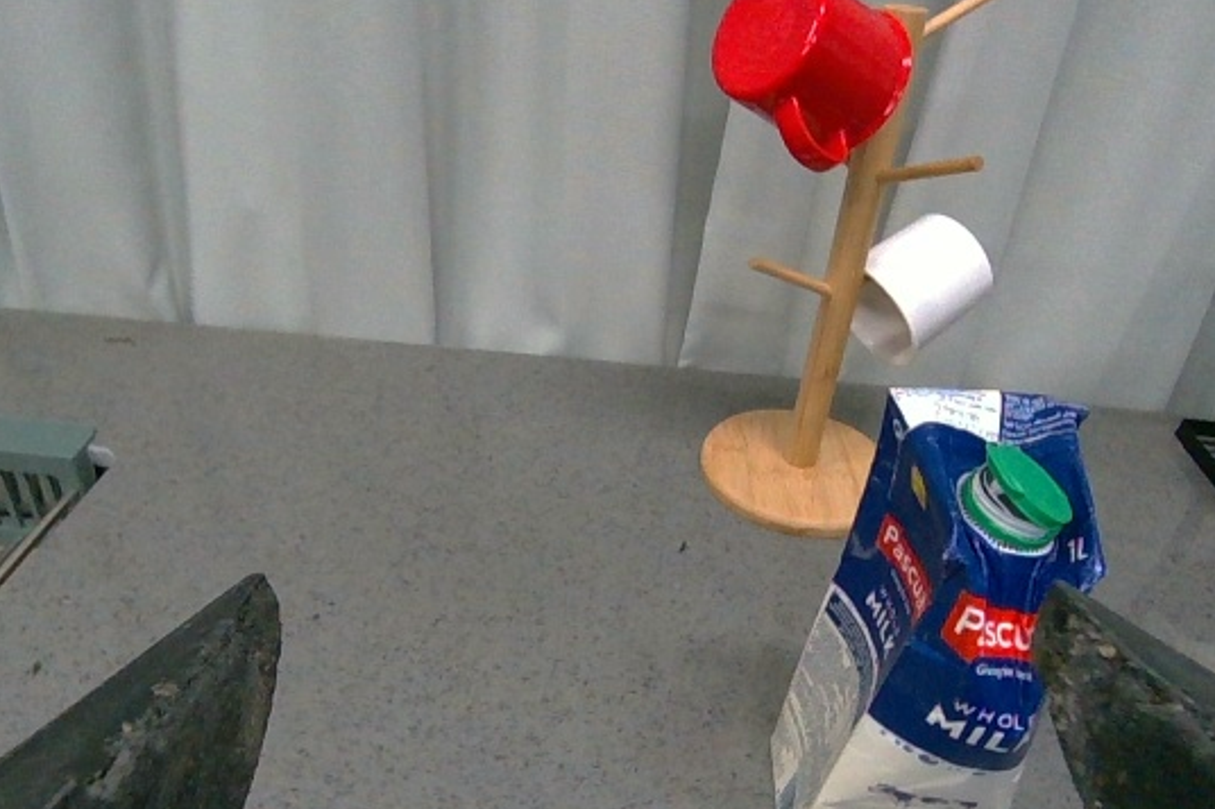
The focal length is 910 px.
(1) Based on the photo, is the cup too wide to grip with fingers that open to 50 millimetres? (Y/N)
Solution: Y
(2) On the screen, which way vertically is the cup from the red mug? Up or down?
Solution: down
